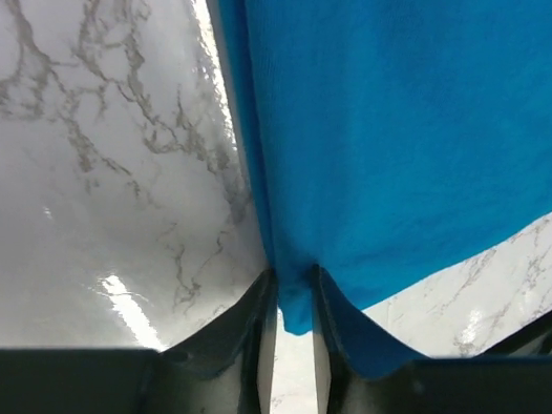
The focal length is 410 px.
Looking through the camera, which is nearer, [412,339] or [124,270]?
[124,270]

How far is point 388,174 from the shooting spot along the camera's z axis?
0.470ft

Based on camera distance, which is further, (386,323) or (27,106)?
(386,323)

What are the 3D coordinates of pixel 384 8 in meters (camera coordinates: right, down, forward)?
(0.029, -0.052, 0.109)

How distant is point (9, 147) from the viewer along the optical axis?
9.2cm

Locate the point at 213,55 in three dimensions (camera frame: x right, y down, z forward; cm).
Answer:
(-1.5, -3.6, 9.9)

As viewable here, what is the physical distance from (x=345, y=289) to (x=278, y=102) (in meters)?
0.09

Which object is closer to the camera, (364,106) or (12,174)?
(12,174)

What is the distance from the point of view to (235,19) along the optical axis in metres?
0.10

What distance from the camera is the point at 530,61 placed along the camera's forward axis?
0.14 m

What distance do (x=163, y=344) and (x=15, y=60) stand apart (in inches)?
3.94

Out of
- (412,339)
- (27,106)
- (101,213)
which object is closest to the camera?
(27,106)

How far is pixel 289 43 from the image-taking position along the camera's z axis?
10.3 cm

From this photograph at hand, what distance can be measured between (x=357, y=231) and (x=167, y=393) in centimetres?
12.2

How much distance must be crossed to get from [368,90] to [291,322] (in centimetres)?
9.6

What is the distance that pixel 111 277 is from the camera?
12.1 cm

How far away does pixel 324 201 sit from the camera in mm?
137

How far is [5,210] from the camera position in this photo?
99 mm

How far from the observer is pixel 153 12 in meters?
0.09

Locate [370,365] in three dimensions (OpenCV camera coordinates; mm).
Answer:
(16, 27, 69)

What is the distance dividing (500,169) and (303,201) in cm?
9.4

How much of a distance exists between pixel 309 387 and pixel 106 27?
0.620 ft

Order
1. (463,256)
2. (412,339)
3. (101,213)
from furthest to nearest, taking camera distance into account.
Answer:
(412,339)
(463,256)
(101,213)
